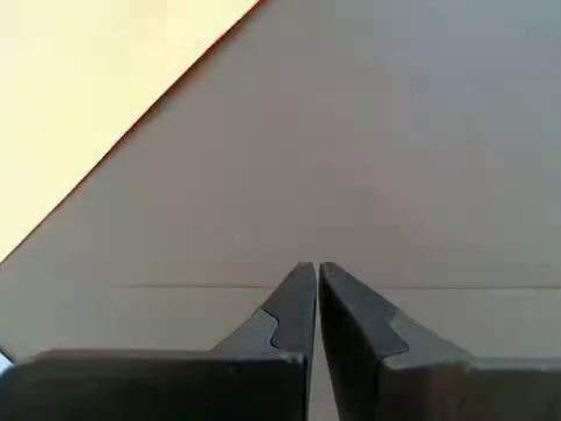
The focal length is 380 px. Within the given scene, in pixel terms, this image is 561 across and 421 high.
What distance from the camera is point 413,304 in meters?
0.13

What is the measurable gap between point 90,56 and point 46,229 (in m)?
0.07

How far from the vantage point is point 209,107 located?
0.493ft

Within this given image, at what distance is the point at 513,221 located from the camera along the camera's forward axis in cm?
12.8

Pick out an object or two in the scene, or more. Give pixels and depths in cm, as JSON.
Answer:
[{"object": "black sheet", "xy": [431, 152], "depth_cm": 13.6}]

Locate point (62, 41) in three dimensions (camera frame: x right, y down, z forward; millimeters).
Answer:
(-94, -73, 163)

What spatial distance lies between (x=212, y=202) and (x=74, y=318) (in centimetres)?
6.9

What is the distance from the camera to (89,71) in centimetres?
15.9

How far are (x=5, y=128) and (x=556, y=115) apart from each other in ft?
0.71

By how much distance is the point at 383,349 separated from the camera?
0.06 meters

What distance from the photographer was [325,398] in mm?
128

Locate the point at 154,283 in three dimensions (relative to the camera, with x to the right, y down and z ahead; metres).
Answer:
(-0.047, 0.027, 0.141)

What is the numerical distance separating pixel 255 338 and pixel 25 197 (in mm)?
138

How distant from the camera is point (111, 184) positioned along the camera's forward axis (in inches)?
5.92

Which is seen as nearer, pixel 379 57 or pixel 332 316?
pixel 332 316

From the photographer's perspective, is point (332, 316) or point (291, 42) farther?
point (291, 42)

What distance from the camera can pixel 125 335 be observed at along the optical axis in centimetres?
14.0
